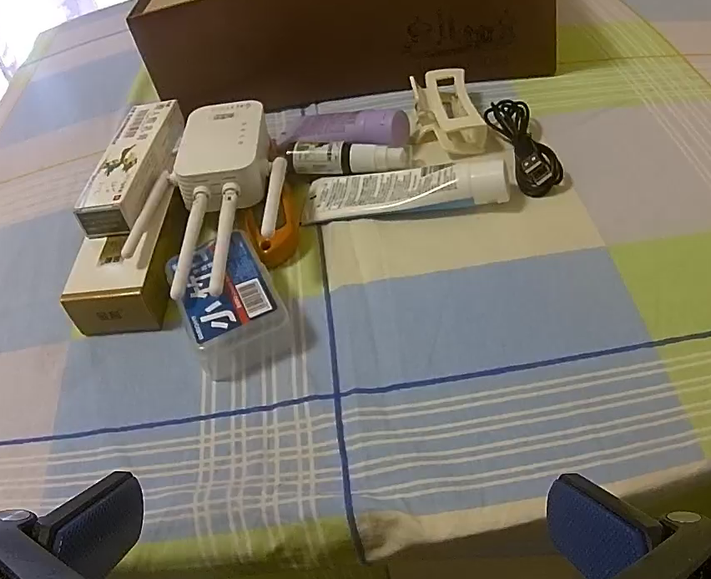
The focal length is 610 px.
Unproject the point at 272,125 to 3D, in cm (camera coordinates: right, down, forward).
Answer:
(-7.0, -13.9, 51.5)

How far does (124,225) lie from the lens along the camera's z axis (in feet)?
1.250

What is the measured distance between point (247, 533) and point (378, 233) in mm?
205

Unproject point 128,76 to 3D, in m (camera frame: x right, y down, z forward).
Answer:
(-0.246, -0.236, 0.628)

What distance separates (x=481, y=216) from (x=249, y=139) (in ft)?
0.531

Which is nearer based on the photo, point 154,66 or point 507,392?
point 507,392

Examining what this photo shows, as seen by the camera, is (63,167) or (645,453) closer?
(645,453)

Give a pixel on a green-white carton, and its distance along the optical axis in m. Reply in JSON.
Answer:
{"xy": [126, 161], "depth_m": 0.402}

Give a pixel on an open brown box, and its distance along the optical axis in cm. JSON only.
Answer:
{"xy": [347, 32], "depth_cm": 46.6}

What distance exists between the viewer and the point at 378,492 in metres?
0.286

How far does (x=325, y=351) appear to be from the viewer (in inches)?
13.64

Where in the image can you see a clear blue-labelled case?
[234,307]

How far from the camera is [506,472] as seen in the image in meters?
0.282

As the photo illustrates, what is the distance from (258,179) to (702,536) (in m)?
0.362

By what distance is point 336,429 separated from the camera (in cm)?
31.3

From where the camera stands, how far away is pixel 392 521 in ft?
0.904

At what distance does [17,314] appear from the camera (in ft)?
1.357

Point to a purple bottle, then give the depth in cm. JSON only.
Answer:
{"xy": [355, 128], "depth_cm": 44.3}

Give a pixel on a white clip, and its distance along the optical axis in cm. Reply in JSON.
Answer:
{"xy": [451, 107], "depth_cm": 44.0}

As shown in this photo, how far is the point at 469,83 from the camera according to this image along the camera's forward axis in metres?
0.501

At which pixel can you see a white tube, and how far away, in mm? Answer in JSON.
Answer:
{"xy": [414, 186], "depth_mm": 403}

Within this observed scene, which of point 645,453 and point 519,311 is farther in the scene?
point 519,311

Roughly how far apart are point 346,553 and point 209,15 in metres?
0.400
